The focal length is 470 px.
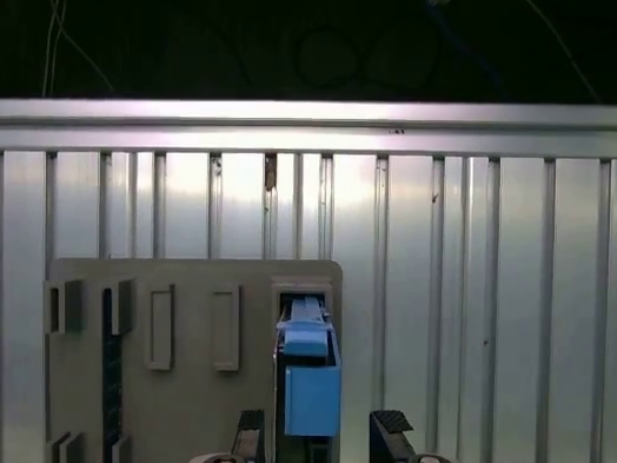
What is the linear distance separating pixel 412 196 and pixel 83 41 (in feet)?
3.715

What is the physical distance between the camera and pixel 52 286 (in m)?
0.301

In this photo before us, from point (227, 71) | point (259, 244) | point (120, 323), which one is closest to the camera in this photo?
point (120, 323)

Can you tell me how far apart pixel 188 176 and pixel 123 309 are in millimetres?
103

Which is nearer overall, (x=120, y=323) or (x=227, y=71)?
(x=120, y=323)

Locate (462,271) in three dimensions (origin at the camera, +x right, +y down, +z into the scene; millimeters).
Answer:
(111, 29, 340)

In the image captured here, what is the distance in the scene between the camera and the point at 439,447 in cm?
33.6

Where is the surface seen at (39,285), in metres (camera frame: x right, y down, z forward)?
(-0.197, 0.040, 0.331)

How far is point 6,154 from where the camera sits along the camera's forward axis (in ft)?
1.088

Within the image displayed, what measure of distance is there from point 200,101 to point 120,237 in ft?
0.372

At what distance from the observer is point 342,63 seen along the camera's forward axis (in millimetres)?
1162

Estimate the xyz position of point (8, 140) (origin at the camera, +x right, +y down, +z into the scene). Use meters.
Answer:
(-0.218, -0.066, 0.332)

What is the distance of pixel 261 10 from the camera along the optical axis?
3.807ft

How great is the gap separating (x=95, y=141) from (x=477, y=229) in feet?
0.925

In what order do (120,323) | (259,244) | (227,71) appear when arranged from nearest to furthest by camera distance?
(120,323) < (259,244) < (227,71)

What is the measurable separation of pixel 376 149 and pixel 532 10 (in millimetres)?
1092

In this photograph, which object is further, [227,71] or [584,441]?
[227,71]

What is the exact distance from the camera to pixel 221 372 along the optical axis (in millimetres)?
322

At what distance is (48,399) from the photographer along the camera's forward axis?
0.330 m

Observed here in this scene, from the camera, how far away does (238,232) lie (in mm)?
335

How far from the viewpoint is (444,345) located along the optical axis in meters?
0.338

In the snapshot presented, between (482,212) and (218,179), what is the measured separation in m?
0.192
